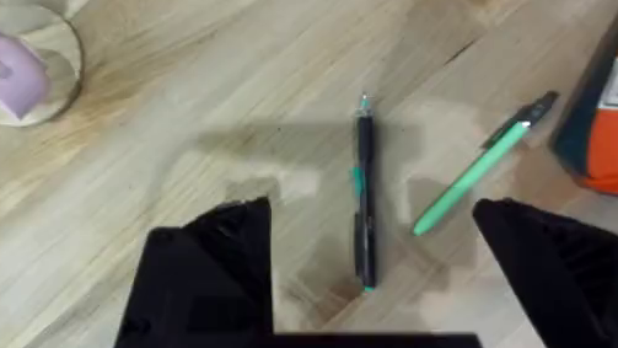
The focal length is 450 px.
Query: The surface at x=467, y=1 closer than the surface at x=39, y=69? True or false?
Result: false
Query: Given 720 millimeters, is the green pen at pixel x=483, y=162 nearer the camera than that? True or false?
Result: true
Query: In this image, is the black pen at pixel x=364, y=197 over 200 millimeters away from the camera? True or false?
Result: true
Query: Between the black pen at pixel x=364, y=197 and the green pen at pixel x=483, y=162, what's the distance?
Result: 91 millimeters
